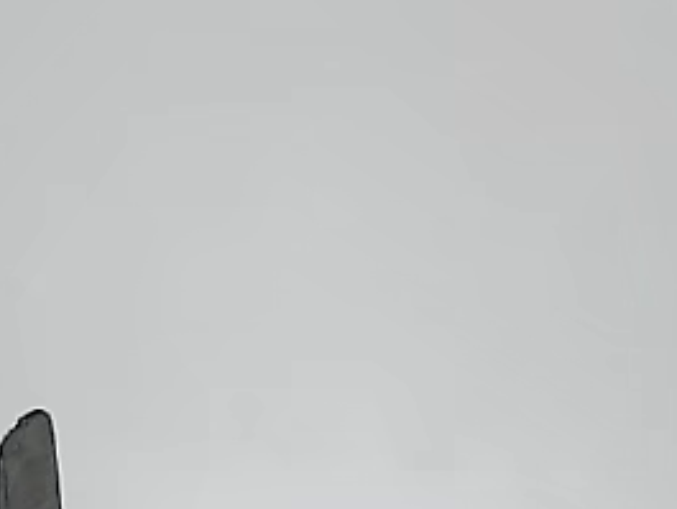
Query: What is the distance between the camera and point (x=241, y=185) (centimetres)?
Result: about 32.2 cm
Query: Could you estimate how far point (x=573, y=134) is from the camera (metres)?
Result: about 0.325 m
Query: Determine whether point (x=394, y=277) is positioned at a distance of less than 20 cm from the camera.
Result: no
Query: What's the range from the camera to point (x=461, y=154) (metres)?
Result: about 0.324 m
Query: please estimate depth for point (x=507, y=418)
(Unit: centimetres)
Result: about 30.1 cm
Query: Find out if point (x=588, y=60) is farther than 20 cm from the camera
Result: yes
